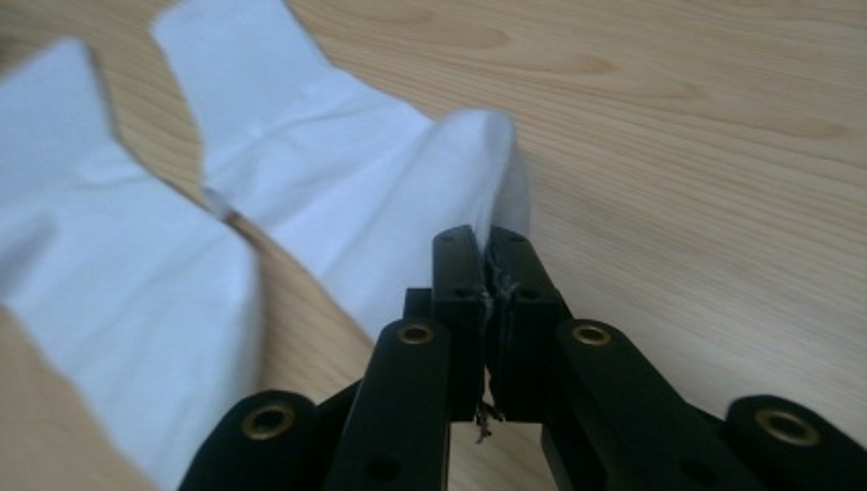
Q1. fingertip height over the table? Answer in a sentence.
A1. The tips are 4.5 centimetres up.

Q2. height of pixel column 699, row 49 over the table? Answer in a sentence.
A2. It's 0.0 centimetres up.

